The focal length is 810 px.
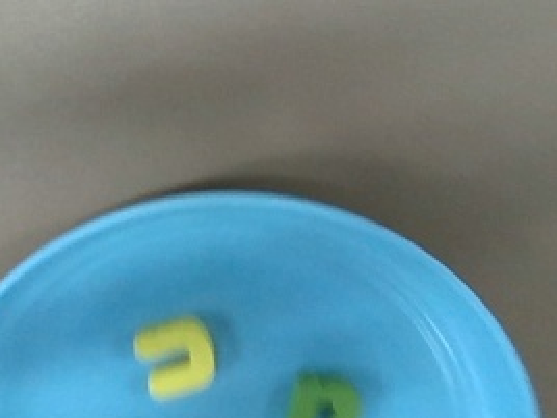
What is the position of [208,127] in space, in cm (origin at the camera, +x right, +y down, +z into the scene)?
(-2.2, -2.5, 24.7)

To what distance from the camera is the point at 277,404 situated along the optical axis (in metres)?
0.272

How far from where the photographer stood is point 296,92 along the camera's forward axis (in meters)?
0.247

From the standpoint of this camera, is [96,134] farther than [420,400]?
No

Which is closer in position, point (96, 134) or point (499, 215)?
point (96, 134)

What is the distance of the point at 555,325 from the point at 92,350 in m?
0.153

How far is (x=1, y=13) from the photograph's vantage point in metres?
0.231

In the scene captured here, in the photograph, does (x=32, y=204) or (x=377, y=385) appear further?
(x=377, y=385)

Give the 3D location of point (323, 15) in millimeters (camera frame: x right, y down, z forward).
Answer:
(13, -57, 241)

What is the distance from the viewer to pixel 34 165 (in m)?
0.245

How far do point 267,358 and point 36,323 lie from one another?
7.6cm

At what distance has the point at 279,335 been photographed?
265mm

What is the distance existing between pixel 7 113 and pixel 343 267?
0.115 metres

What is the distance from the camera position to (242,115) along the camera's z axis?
24.7 cm

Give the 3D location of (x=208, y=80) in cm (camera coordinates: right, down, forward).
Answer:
(-2.2, -3.9, 24.3)

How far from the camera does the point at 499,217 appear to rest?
265 mm

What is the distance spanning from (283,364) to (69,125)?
0.342 feet

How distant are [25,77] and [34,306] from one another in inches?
2.80

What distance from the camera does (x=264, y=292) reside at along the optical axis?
26.0cm

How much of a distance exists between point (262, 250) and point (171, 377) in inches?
2.00

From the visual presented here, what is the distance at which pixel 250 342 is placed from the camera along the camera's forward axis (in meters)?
0.265
